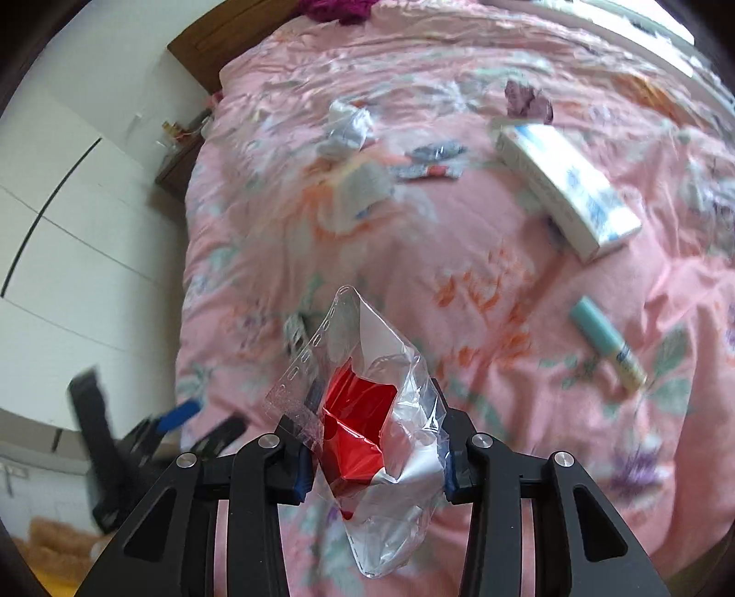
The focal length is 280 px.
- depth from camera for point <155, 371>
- 88.4 cm.
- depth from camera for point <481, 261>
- 17.2 cm.
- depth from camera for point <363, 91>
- 39.4 cm.
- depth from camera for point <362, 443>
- 7.9 cm.
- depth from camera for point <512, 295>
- 16.9 cm.
